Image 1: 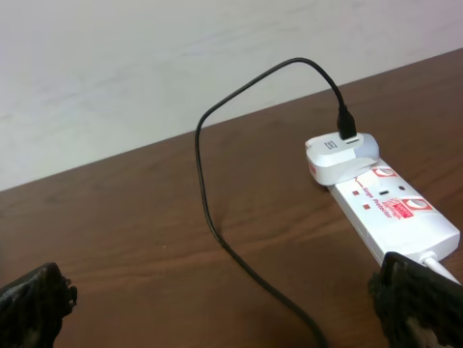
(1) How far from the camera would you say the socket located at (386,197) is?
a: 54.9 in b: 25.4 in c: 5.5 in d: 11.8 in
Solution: d
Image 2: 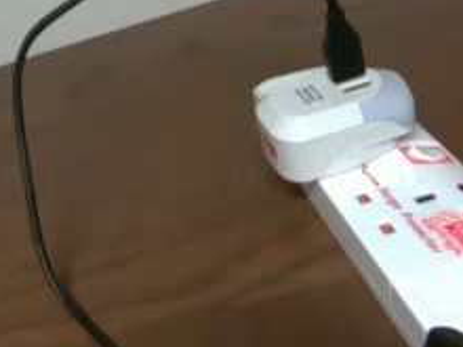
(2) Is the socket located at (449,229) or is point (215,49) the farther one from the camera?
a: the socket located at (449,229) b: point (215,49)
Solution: b
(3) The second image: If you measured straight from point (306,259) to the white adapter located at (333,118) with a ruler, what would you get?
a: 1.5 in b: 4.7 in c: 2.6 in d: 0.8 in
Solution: c
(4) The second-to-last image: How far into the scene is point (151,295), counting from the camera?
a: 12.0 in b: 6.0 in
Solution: a
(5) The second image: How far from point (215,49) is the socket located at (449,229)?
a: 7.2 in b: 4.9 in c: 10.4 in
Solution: c
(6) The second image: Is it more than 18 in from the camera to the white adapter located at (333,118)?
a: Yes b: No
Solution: b
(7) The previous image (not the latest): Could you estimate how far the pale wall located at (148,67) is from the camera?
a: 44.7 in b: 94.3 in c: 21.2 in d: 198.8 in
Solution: c
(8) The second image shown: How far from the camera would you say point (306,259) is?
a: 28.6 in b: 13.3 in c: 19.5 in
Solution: b
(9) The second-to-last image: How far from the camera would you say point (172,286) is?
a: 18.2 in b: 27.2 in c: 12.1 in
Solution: c
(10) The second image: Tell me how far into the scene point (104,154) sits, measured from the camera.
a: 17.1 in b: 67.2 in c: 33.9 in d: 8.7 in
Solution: a
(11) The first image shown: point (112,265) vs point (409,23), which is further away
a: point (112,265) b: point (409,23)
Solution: b
